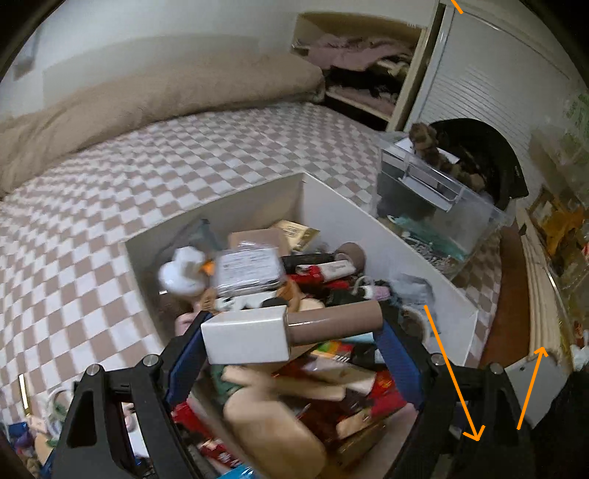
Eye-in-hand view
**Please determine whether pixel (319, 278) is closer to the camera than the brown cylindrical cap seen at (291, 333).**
No.

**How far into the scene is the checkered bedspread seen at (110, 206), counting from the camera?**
345 millimetres.

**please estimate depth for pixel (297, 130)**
719 millimetres.

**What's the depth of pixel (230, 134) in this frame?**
620 millimetres.

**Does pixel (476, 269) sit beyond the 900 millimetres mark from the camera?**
No.

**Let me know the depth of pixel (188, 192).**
413 millimetres.

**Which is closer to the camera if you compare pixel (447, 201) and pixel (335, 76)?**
Pixel (447, 201).

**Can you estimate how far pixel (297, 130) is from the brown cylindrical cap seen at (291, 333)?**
779 millimetres.

